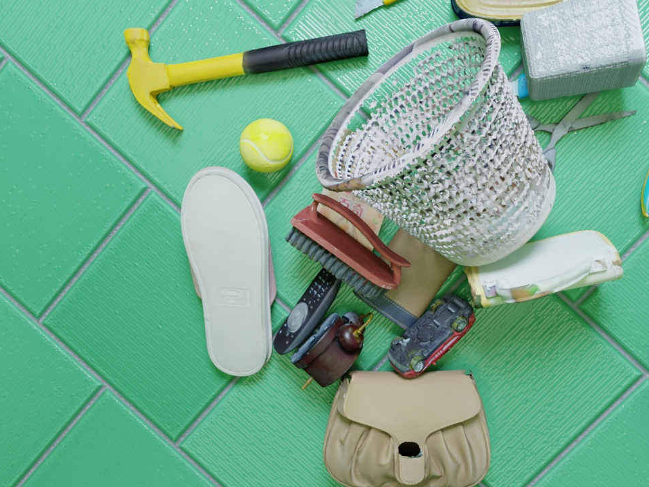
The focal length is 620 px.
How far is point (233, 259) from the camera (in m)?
0.753
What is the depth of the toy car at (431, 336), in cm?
75.8
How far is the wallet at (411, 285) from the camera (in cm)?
77.3
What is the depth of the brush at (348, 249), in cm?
72.9
